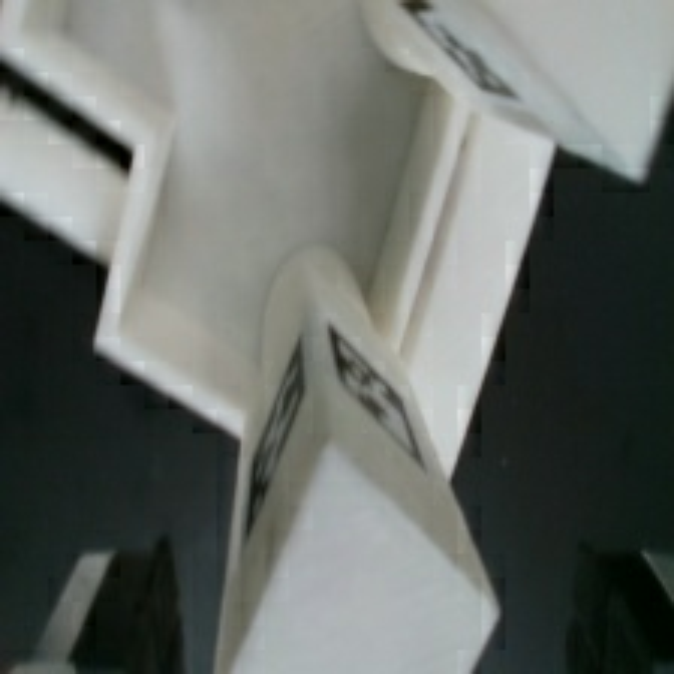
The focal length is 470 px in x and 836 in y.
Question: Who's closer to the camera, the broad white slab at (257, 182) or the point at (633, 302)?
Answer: The broad white slab at (257, 182)

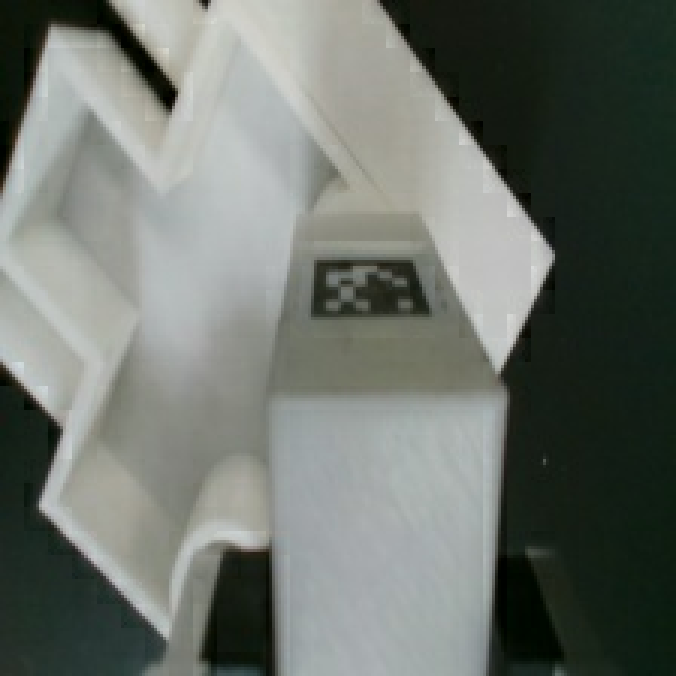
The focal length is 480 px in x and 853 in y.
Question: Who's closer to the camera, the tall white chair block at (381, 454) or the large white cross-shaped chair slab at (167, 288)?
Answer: The tall white chair block

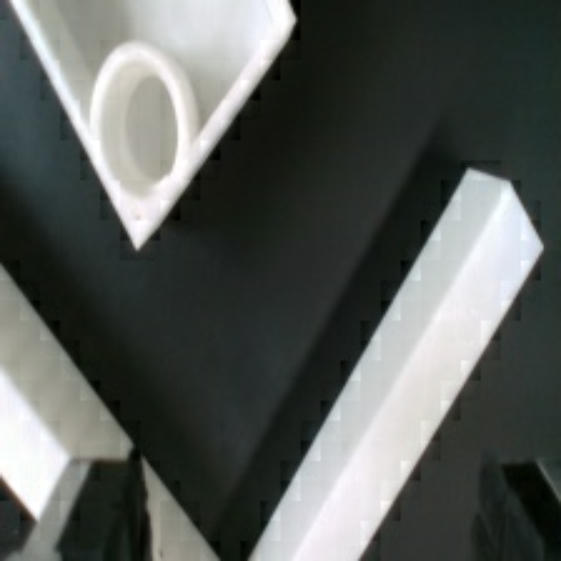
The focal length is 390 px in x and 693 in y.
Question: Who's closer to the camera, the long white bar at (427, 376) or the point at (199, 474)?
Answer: The long white bar at (427, 376)

